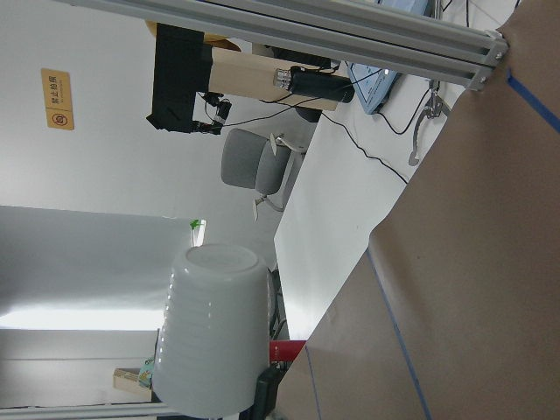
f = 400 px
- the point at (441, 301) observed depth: 23 inches
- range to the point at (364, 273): 31 inches
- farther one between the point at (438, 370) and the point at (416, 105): the point at (416, 105)
